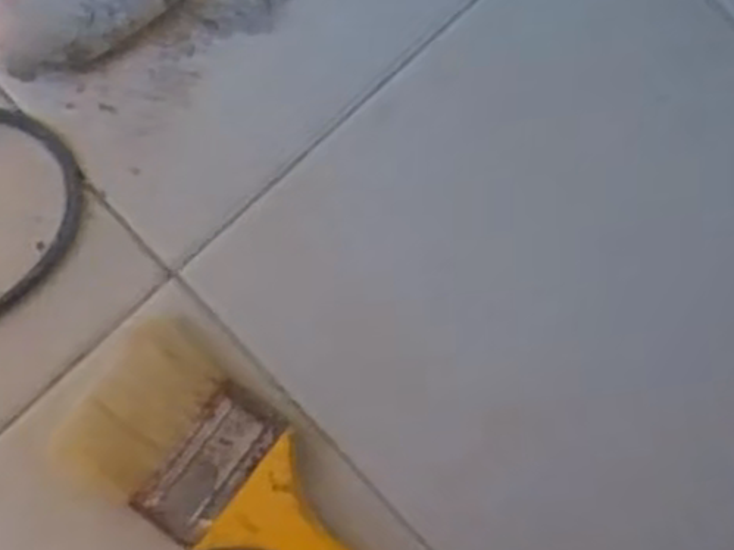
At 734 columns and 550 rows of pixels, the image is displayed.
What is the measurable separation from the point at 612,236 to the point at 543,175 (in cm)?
4.7

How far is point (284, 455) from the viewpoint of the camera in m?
0.54

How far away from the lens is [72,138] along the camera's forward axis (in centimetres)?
55.3

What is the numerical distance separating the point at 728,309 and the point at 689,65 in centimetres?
12.5

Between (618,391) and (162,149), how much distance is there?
0.26 metres

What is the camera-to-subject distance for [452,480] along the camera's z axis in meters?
0.57

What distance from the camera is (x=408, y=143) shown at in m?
0.57

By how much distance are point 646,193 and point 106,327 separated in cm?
27.6

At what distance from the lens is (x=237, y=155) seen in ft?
1.83

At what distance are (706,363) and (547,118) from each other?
0.15 metres

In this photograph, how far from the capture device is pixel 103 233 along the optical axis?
21.83 inches

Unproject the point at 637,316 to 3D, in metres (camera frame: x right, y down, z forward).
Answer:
(0.138, 0.021, 0.581)

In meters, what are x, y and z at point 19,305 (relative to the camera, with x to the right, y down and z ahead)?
(-0.165, 0.014, 0.553)

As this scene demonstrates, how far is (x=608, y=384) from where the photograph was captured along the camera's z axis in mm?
583

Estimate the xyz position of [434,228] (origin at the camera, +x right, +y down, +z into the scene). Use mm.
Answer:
(34, -24, 575)

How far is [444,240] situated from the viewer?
0.58 metres

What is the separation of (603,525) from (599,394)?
6.4cm

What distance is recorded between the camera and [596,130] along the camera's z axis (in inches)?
22.70
